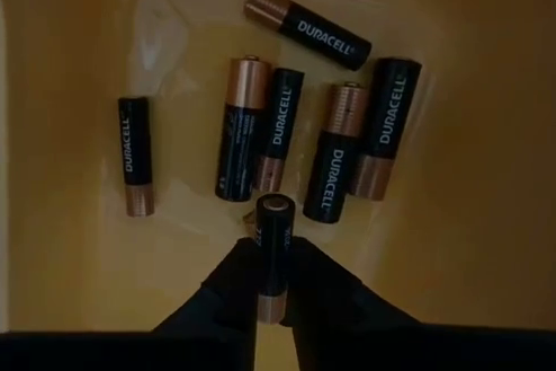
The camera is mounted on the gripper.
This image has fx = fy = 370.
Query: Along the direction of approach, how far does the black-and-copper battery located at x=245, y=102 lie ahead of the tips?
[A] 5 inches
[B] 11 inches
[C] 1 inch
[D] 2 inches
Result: C
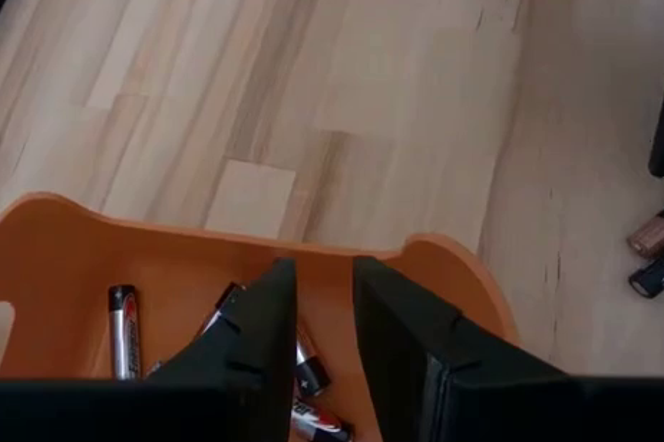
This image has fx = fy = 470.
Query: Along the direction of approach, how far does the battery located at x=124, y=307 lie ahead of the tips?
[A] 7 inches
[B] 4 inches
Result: B
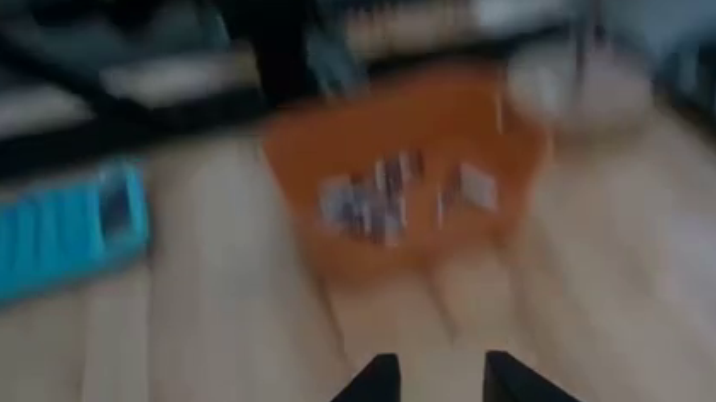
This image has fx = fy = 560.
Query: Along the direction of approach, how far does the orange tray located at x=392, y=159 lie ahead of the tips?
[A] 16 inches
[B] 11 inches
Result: A
